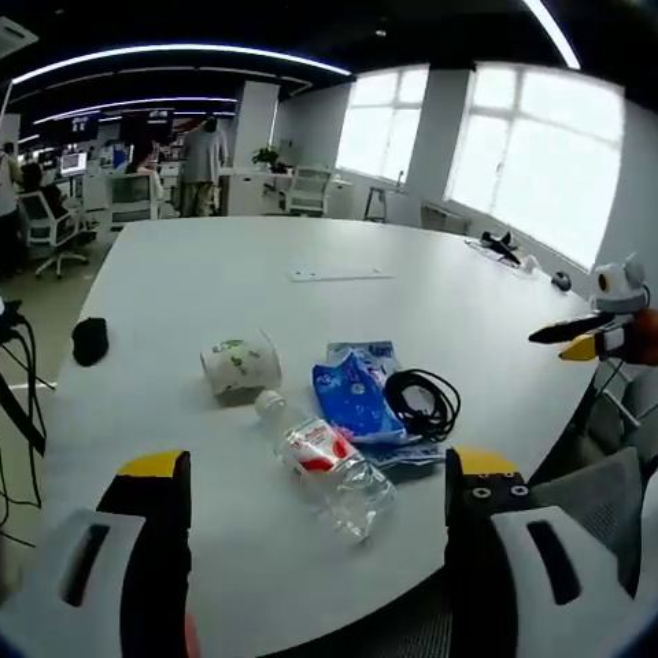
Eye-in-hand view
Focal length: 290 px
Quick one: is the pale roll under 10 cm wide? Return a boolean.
True

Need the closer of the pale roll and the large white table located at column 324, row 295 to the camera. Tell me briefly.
The pale roll is closer.

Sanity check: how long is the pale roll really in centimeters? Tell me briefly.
Roughly 8.8 cm.

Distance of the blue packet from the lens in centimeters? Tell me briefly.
33.9 cm, roughly.

